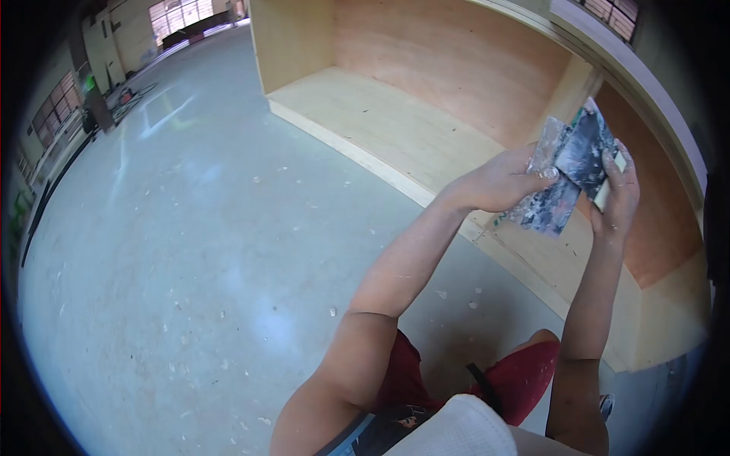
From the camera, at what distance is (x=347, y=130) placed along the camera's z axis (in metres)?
1.02

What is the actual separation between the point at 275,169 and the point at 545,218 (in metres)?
1.04

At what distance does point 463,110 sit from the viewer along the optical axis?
3.516ft

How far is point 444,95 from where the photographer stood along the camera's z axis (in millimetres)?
1085

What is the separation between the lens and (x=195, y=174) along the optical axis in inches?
36.80

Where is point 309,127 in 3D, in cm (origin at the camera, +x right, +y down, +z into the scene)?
(-29.5, -50.9, 111.1)

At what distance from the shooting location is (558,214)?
0.22 m

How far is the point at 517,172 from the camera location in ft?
0.65

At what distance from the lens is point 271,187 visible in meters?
0.92

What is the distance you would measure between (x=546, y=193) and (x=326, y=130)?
1032 millimetres

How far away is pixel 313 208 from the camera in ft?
2.75

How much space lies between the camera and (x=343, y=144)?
1.02m

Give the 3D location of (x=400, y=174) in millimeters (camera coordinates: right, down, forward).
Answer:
(135, -201, 899)

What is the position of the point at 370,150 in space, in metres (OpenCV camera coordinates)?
(0.020, -0.320, 0.954)

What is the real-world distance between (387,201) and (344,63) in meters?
1.18
